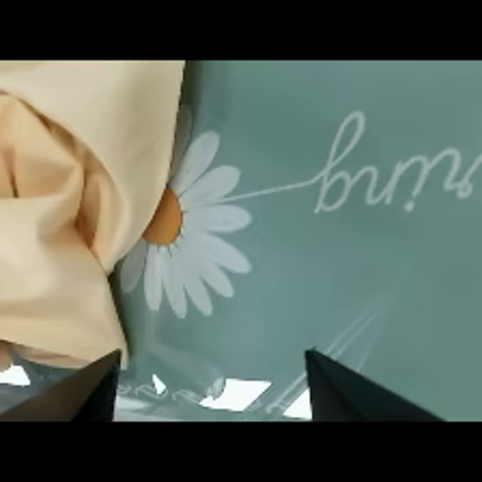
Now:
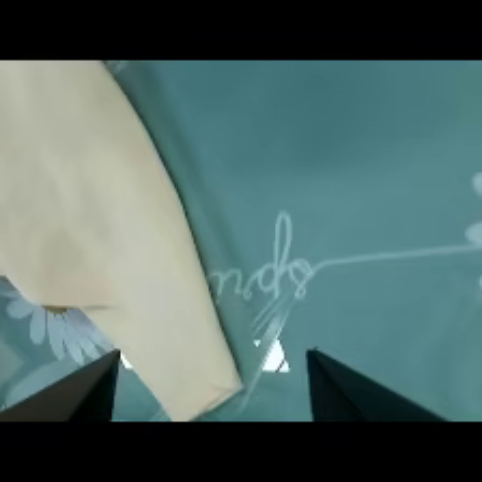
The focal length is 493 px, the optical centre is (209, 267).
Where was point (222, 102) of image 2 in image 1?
out of view
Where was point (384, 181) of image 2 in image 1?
out of view
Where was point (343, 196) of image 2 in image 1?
out of view
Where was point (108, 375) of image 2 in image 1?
on the gripper
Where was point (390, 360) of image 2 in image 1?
out of view
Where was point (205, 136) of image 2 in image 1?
out of view
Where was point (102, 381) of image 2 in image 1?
on the gripper
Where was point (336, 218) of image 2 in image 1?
out of view
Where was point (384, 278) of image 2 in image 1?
out of view
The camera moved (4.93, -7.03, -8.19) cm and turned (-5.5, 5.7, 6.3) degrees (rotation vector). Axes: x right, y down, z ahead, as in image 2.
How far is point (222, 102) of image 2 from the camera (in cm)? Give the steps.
Match in image 1: out of view, so can't triangulate
Depth by eye ≈ 22.8 cm
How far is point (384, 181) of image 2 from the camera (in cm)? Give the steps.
Match in image 1: out of view, so can't triangulate
Depth by eye ≈ 20.8 cm
